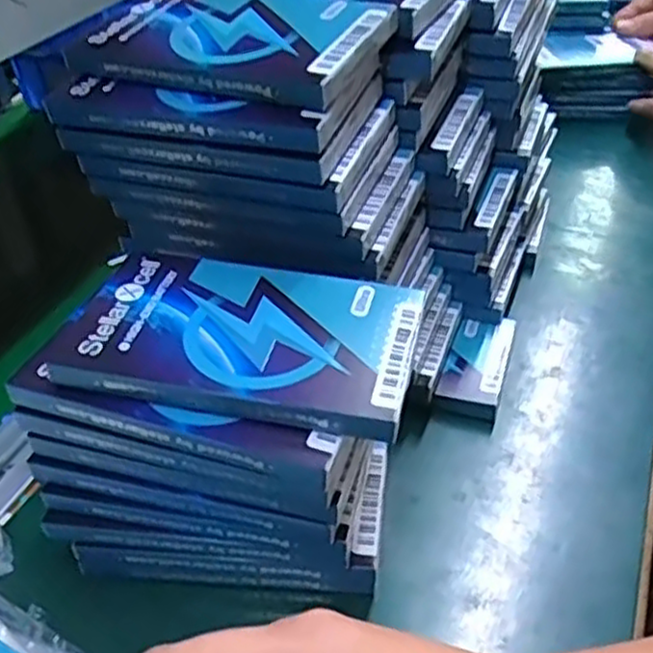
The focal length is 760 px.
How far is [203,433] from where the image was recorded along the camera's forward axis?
28.3 centimetres

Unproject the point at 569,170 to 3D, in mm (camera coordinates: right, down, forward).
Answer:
(208, -133, 647)

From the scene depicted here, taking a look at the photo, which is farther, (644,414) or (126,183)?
(644,414)

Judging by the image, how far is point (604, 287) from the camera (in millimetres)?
505

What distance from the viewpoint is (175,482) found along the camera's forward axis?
303 millimetres

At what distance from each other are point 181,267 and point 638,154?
484 millimetres

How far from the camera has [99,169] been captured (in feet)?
1.197

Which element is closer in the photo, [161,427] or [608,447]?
[161,427]

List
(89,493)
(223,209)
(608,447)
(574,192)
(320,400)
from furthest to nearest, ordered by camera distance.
(574,192) → (608,447) → (223,209) → (89,493) → (320,400)

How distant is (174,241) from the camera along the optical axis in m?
0.386

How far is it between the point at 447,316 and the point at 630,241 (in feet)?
0.639

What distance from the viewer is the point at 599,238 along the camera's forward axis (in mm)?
557

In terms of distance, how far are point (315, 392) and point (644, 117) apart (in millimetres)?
529

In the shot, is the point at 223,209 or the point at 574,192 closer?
the point at 223,209

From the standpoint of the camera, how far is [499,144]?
46.5 centimetres

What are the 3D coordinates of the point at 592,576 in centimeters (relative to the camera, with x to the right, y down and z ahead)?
(12.1, 11.3, 33.9)

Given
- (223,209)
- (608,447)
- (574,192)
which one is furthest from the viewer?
(574,192)

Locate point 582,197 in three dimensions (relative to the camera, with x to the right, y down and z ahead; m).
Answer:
(0.203, -0.102, 0.601)

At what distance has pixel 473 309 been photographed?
0.456 metres

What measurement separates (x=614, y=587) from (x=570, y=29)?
0.538 meters

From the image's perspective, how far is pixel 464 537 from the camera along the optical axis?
1.173ft

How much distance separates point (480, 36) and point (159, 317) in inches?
9.47

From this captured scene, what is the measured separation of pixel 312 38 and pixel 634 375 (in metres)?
0.262
